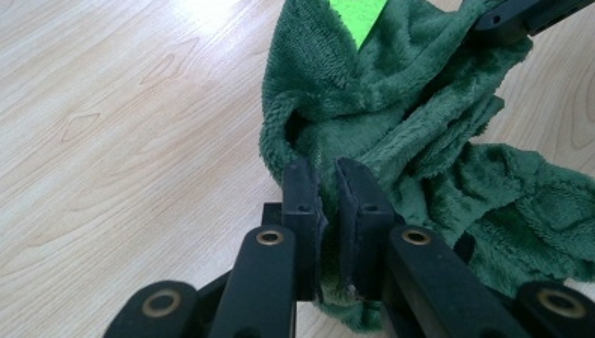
Give the 3D distance separating the surface at x=53, y=287 and the fleece at pixel x=390, y=138. Reply in plain English. About 20.3 cm, straight-line.
is the surface at x=9, y=33 behind the surface at x=9, y=331 depth-wise
Reply YES or NO. YES
Tell me how far into the scene the fleece at pixel x=390, y=138 sits, measured from the camera. Reply in plain English. 11.4 cm from the camera.
Is the surface at x=568, y=55 more in the foreground than the surface at x=53, y=287? Reply YES or NO. NO
How far is the surface at x=317, y=36 to the surface at x=463, y=21? Reply in plain English. 6.3 cm or so.
Given 6 cm, is the surface at x=463, y=21 nearer the camera than that? Reply YES or NO. NO
distance from camera to the surface at x=317, y=36? Reply in plain English. The camera is 10.8 cm from the surface at x=317, y=36.
